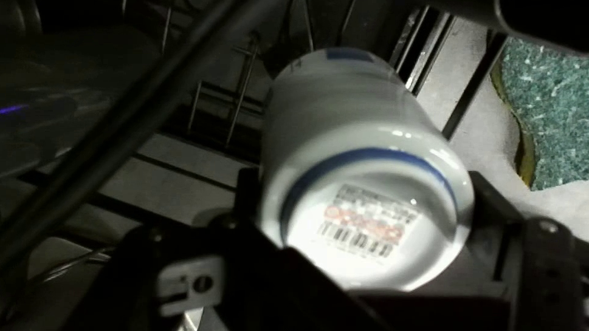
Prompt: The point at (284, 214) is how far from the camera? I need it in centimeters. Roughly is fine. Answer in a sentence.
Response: From the viewpoint of this photo, the point at (284, 214) is 14 cm away.

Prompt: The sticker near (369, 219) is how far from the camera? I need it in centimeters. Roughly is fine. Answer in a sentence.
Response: From the viewpoint of this photo, the sticker near (369, 219) is 14 cm away.

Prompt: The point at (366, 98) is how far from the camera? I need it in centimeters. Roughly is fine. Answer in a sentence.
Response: From the viewpoint of this photo, the point at (366, 98) is 15 cm away.

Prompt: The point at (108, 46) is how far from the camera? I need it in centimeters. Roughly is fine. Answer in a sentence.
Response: From the viewpoint of this photo, the point at (108, 46) is 24 cm away.

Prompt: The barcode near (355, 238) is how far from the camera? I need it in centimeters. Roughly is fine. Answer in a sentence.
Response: From the viewpoint of this photo, the barcode near (355, 238) is 15 cm away.

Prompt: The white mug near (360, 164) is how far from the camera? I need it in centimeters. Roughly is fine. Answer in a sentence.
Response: From the viewpoint of this photo, the white mug near (360, 164) is 13 cm away.

